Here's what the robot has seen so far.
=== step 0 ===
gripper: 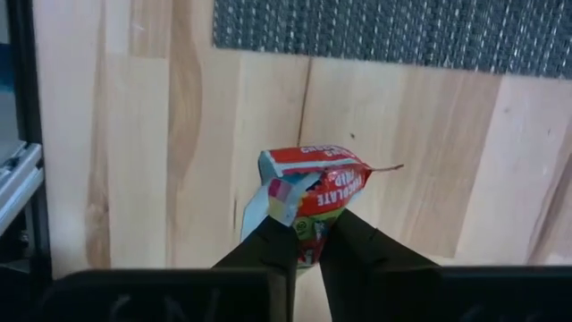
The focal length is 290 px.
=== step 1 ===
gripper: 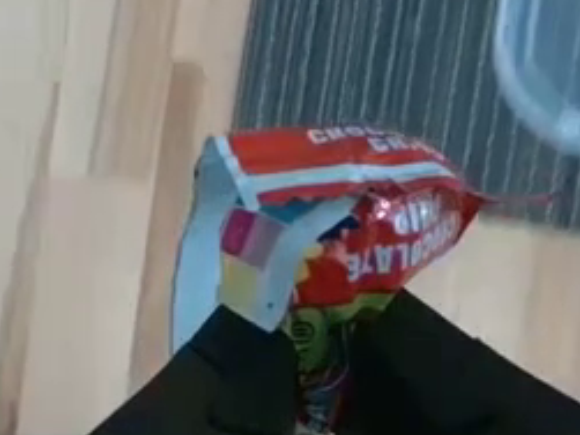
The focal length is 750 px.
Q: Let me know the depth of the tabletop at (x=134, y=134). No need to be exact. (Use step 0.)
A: 19cm.
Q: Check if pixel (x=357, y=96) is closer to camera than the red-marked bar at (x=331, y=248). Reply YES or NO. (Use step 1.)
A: NO.
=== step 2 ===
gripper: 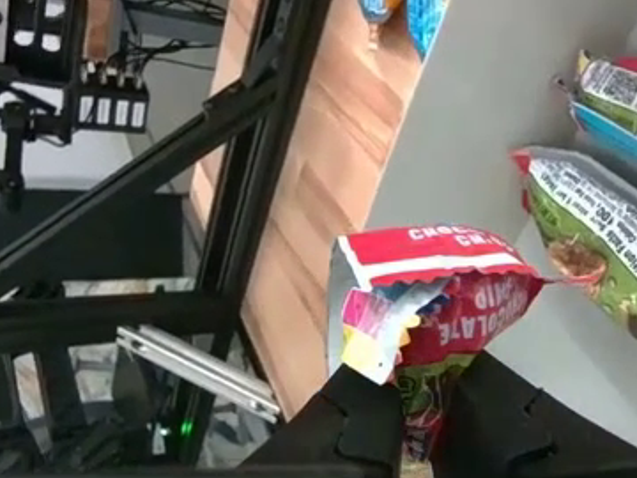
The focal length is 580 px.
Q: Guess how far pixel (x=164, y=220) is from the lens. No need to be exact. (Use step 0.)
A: 19cm.
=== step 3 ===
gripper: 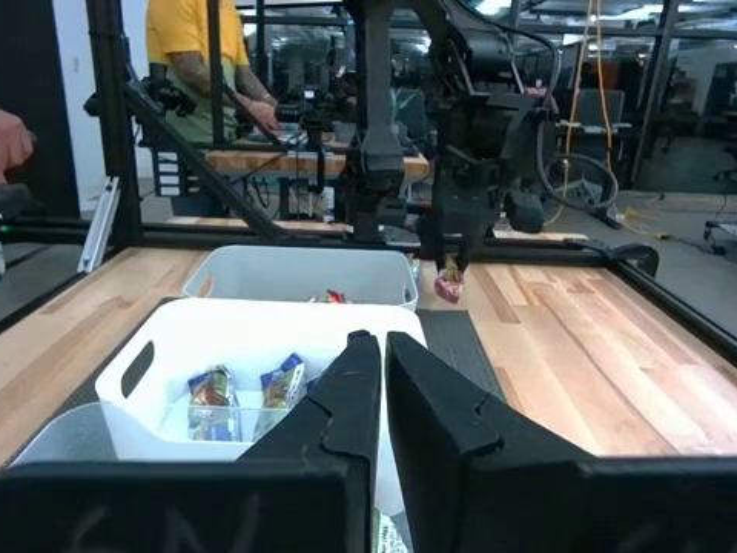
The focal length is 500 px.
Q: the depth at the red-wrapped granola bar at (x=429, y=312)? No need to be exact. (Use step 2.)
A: 8cm.
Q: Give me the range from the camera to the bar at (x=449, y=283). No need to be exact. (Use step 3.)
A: 59cm.
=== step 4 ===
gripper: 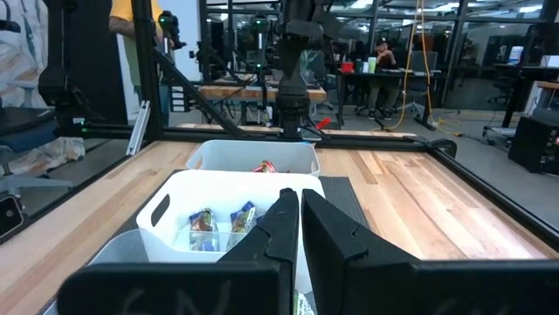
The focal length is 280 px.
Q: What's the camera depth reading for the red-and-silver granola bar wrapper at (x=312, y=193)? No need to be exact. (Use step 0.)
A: 8cm.
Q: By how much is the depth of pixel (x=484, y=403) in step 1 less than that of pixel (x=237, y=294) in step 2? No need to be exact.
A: 47cm.
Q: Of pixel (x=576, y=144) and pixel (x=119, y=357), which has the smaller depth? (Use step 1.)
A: Pixel (x=576, y=144).
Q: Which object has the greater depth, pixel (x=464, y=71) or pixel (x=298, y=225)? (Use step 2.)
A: Pixel (x=298, y=225).
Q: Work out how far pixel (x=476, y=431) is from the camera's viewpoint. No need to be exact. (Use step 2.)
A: 7cm.
